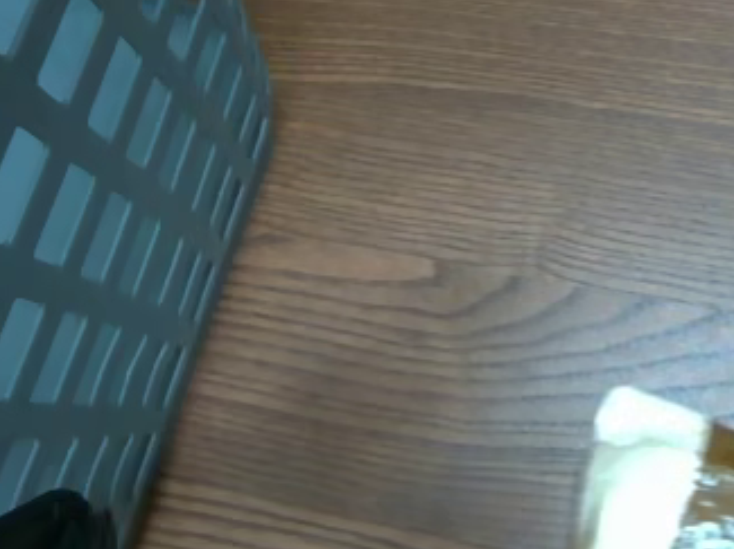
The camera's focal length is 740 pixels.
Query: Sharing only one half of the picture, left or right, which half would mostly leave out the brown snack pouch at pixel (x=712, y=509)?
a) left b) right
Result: a)
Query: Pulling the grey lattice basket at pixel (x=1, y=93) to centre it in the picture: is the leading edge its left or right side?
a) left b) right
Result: b)
